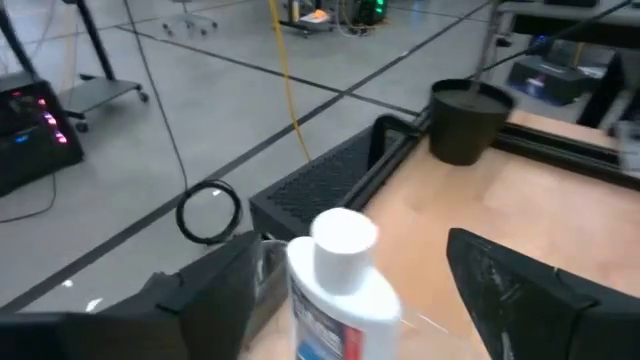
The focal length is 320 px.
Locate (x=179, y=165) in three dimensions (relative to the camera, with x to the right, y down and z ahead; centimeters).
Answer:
(-86.2, -10.9, 194.5)

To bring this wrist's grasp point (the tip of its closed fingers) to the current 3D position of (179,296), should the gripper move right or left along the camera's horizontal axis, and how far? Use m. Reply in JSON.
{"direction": "left", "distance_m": 0.038}

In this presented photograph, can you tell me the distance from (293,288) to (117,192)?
1931 mm

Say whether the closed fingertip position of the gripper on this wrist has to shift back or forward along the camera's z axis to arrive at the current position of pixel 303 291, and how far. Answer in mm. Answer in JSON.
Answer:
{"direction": "forward", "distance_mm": 43}

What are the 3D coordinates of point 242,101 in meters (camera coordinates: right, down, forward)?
(-0.651, -0.666, 2.628)

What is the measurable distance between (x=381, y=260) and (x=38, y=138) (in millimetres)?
2191

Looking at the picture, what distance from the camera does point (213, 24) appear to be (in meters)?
4.32

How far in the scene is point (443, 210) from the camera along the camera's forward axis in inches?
16.19

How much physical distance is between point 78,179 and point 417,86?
261.7 centimetres

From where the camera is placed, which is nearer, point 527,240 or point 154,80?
point 527,240

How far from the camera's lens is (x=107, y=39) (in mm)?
3836

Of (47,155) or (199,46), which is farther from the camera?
(199,46)

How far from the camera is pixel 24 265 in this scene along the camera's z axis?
1370 millimetres

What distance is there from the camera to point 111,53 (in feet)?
11.43

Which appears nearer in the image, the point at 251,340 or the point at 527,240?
the point at 251,340

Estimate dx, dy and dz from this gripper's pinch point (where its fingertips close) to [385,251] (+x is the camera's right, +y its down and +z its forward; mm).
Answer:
(59, 56, 249)

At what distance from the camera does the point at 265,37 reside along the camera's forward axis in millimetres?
4044

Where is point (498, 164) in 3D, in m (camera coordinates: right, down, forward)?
(0.269, -0.029, 0.494)

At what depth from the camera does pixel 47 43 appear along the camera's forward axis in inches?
131.77

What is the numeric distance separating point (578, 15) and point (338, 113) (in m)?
1.81

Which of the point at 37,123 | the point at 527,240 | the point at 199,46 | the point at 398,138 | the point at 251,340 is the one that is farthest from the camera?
the point at 199,46

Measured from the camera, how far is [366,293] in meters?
0.14

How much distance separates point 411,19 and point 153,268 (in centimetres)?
489.5

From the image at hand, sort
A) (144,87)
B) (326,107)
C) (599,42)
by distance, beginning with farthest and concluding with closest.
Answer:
(144,87)
(326,107)
(599,42)

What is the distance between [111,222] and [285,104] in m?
1.50

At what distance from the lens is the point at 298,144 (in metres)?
2.13

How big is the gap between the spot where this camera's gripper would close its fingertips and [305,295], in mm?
57
